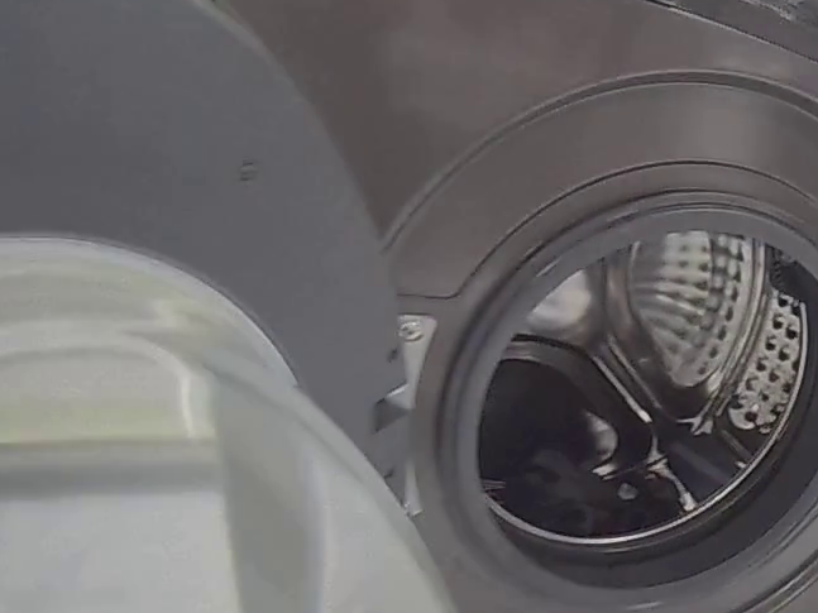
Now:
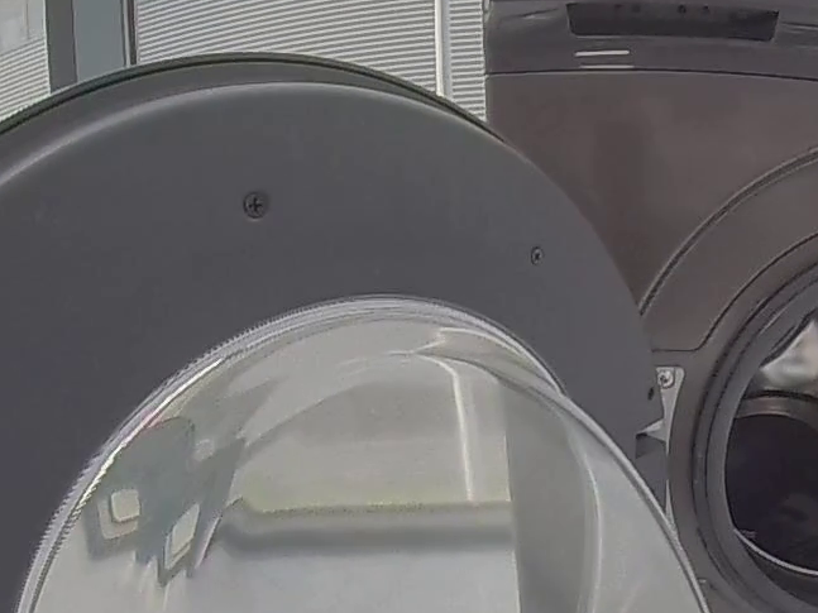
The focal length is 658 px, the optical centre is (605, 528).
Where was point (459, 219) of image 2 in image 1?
[137, 122]
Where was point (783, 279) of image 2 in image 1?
[561, 225]
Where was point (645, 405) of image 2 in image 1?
[387, 368]
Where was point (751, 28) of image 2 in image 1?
out of view
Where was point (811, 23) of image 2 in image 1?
out of view
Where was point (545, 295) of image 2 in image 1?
[260, 232]
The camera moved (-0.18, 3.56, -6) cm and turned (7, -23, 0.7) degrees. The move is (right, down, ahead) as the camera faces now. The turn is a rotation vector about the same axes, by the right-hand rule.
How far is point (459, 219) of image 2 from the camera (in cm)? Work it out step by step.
Match in image 1: (137, 122)
Lens distortion: too large to triangulate
Depth by eye ~ 23.3 cm
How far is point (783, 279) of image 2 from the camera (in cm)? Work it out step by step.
Match in image 1: (561, 225)
Lens distortion: too large to triangulate
Depth by eye ~ 40.5 cm
